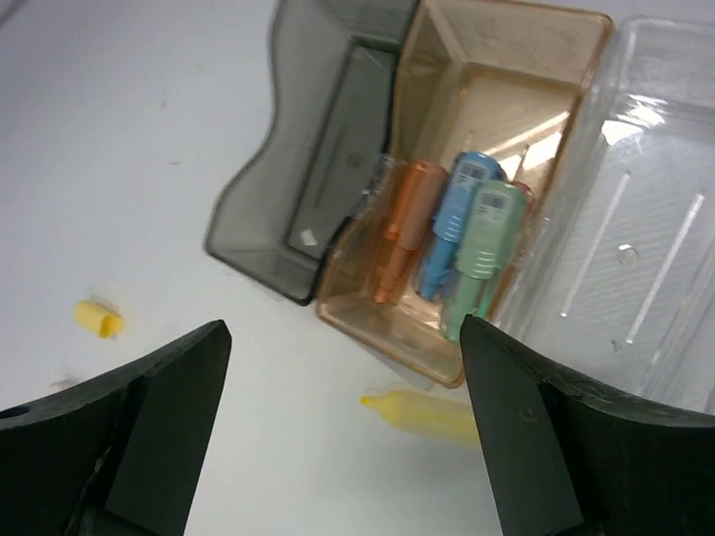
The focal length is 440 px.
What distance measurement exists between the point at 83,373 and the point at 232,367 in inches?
7.42

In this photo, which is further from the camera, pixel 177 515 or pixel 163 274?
pixel 163 274

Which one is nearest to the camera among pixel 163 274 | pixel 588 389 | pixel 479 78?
pixel 588 389

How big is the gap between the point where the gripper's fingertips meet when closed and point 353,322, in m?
0.074

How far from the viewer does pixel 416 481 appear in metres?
0.268

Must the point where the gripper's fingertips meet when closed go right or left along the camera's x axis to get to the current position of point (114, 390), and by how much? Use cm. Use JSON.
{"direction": "left", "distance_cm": 4.3}

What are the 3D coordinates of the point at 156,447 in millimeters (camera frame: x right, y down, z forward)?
(-44, 39, 96)

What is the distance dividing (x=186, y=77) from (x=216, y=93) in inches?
1.43

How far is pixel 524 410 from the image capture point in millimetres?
92

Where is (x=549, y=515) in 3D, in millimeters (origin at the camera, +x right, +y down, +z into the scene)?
(35, 45, 81)

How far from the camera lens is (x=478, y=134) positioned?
0.805 feet

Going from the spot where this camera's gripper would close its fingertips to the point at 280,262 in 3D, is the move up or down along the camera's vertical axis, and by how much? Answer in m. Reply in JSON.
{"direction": "up", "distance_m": 0.024}

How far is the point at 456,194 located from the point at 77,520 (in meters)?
0.206

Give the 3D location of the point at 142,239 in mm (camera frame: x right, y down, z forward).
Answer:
(-184, -27, 373)

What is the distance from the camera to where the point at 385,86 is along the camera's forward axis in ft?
0.877

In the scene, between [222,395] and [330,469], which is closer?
[330,469]

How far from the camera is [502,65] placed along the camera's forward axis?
0.770ft

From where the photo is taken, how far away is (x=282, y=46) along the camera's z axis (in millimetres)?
240

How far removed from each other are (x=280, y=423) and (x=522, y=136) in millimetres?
242

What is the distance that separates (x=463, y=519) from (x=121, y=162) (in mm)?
383

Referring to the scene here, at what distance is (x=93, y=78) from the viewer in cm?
39.9

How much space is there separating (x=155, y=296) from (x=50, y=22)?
300mm

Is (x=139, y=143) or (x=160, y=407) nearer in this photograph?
(x=160, y=407)

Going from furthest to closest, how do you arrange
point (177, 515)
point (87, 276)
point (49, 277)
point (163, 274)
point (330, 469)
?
point (49, 277) → point (87, 276) → point (163, 274) → point (330, 469) → point (177, 515)

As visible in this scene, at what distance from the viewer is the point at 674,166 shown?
20.7 cm

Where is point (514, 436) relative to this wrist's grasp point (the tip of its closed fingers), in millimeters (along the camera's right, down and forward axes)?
(40, 18, -51)

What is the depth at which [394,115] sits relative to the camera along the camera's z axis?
0.701 feet
